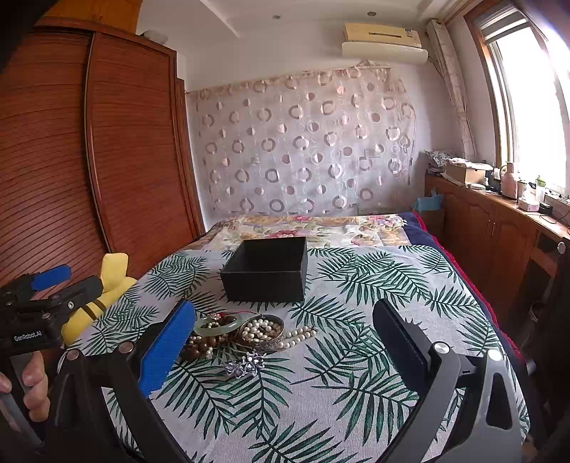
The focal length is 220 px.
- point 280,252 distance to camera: 42.7 cm
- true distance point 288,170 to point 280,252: 183.8 cm
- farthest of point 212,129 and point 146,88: Point 212,129
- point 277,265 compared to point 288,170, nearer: Point 277,265
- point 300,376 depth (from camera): 20.7 cm
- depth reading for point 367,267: 39.0 cm
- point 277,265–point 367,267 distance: 17.4 cm
